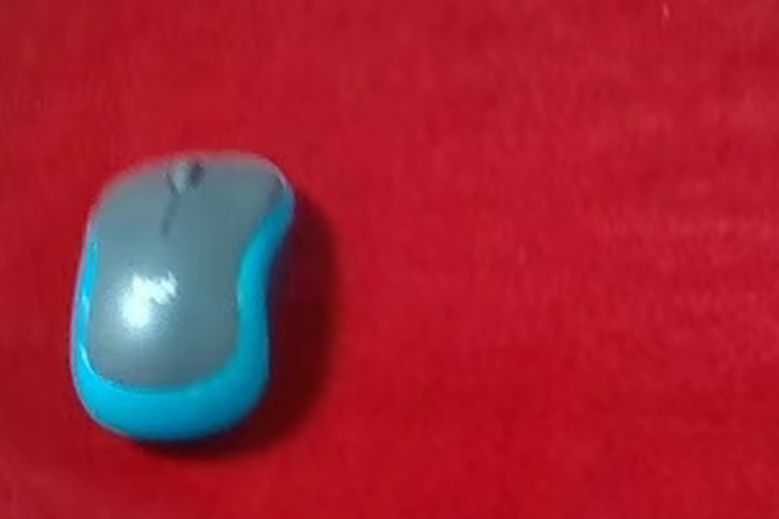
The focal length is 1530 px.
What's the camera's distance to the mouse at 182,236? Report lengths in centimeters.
Roughly 42.5 centimeters.
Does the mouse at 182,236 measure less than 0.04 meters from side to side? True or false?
False.
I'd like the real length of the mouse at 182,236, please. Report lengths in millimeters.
86 millimeters or so.
